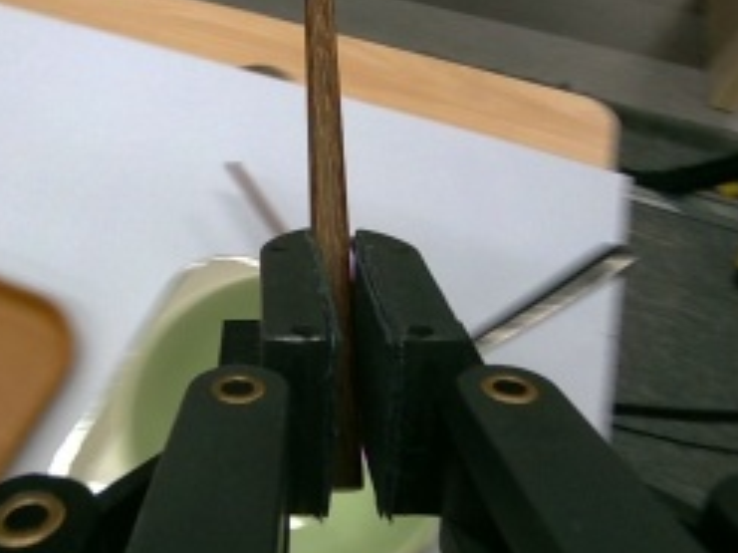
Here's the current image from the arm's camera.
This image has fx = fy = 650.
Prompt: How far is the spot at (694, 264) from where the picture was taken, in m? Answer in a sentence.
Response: From the lens, the spot at (694, 264) is about 1.218 m away.

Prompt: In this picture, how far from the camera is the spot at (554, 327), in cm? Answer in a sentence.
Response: Looking through the camera, the spot at (554, 327) is about 34.8 cm away.

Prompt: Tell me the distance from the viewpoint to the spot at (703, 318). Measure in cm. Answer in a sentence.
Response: The depth of the spot at (703, 318) is 115.2 cm.

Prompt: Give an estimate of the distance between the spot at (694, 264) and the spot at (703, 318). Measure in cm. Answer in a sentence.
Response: The real-world distance between the spot at (694, 264) and the spot at (703, 318) is approximately 11.3 cm.

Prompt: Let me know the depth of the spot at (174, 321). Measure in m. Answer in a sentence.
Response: From the viewpoint of this photo, the spot at (174, 321) is 0.243 m away.

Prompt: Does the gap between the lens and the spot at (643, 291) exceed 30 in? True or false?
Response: true

